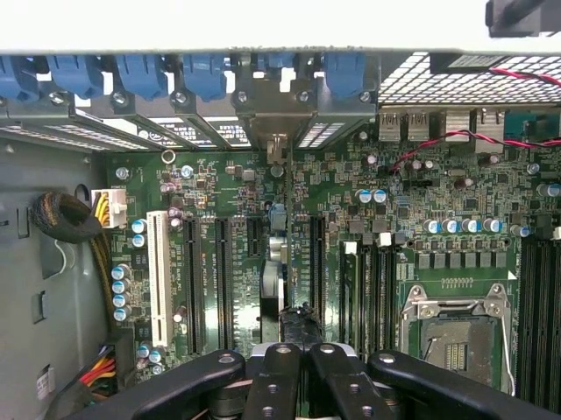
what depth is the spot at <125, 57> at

It's roughly 9.8 centimeters from the lens.

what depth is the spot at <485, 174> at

It's roughly 22.8 centimeters from the lens.

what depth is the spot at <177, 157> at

It's roughly 22.2 centimeters from the lens.

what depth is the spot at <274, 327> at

It's roughly 15.7 centimeters from the lens.

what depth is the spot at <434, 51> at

It's roughly 7.6 centimeters from the lens.

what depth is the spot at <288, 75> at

It's roughly 11.3 centimeters from the lens.

